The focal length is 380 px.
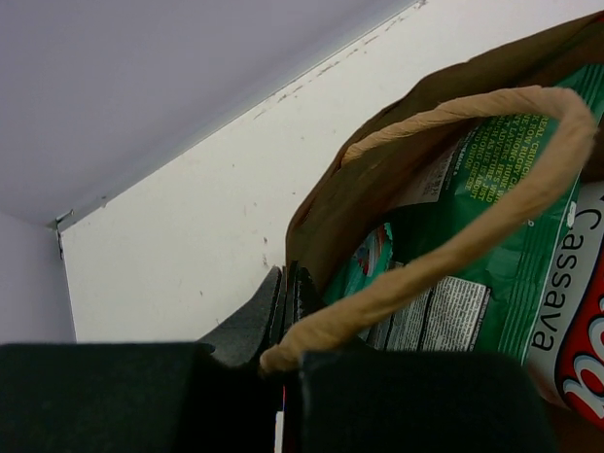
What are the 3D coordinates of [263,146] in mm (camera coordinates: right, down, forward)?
(-54, -111, 528)

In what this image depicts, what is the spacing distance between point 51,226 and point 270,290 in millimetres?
661

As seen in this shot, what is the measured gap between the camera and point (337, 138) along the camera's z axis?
490mm

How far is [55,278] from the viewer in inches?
23.04

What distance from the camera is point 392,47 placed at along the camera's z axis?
0.509 m

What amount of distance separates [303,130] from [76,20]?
10.97 inches

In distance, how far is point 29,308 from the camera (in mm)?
534

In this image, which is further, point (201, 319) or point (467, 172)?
point (201, 319)

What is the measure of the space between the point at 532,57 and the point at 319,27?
1.393 ft

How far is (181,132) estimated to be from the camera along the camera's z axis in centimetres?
58.4

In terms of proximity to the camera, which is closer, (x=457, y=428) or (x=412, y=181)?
(x=457, y=428)

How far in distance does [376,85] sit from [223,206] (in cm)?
26.0

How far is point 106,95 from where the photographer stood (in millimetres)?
490

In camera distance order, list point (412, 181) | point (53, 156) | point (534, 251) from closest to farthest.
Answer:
point (534, 251) → point (412, 181) → point (53, 156)

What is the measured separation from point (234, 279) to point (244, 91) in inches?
11.19

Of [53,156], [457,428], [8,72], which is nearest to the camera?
[457,428]

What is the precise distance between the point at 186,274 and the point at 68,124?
0.251m

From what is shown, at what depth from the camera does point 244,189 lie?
1.686 ft

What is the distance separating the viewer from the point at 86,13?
0.401m

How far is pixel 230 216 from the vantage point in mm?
507

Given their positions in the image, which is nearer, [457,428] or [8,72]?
[457,428]

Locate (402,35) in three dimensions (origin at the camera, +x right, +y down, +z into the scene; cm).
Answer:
(13.5, -25.8, 50.9)

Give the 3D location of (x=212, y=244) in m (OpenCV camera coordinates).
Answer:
(-0.118, 0.024, 0.502)
